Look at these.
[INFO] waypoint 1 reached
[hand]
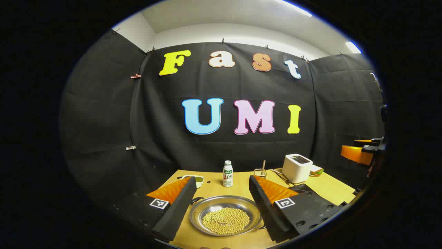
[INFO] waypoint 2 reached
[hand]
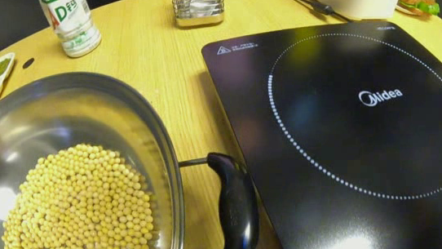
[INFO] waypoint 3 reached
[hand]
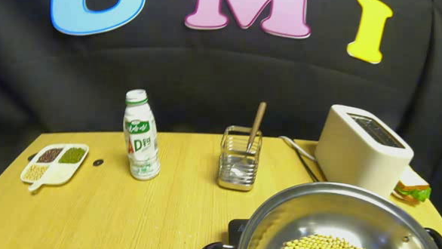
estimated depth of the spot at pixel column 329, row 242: 26.9 centimeters
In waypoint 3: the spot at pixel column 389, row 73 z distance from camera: 70.7 centimeters
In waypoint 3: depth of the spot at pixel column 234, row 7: 60.9 centimeters
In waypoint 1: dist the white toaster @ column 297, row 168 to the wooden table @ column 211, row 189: 53.5 centimeters
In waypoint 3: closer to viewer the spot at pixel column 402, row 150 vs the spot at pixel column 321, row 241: the spot at pixel column 321, row 241
